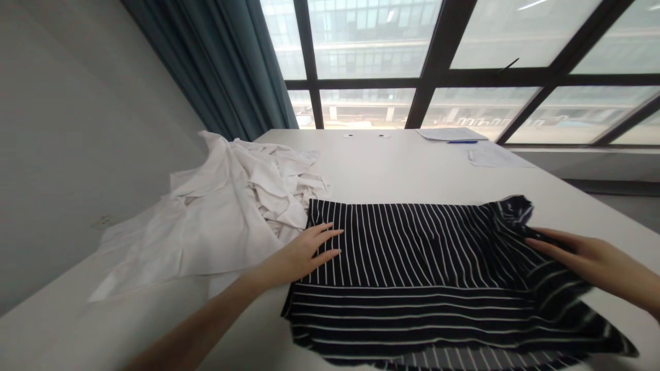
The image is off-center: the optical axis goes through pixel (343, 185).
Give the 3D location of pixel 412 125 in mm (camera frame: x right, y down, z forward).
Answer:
(574, -655, 1337)

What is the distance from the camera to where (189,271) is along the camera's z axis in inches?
11.77

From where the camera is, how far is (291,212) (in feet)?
1.232

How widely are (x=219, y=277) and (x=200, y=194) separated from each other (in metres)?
0.277

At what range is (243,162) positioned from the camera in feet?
1.486

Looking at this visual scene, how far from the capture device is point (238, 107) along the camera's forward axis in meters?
1.111

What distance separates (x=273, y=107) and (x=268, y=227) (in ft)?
3.907

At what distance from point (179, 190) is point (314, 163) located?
400mm

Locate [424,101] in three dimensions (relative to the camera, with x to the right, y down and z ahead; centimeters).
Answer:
(60.4, -82.2, 119.4)

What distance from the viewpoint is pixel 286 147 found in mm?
579

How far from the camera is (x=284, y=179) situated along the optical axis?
43.4 cm

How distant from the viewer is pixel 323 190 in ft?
1.535

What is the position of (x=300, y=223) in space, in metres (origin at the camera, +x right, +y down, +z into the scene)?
(-0.096, 0.113, 0.363)

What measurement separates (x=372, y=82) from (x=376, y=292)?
60.19 inches

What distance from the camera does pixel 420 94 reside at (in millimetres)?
1166

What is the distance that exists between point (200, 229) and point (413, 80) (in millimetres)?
1565

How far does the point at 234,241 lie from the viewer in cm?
32.6
